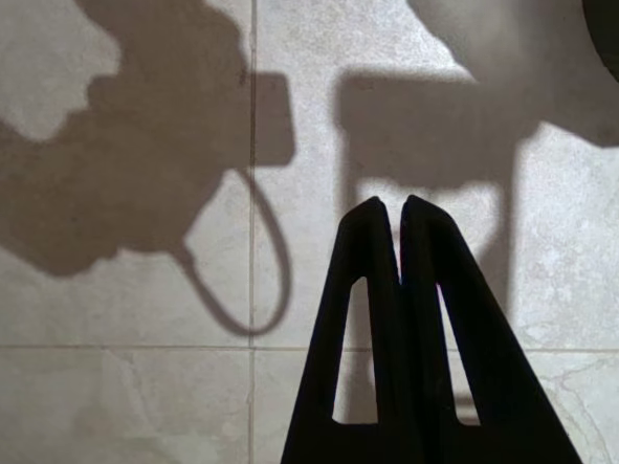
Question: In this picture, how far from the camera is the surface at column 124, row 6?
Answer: The surface at column 124, row 6 sits about 43.7 centimeters away.

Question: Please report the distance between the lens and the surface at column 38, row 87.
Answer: Close to 44.7 centimeters.

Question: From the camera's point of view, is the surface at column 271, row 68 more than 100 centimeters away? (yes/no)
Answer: No

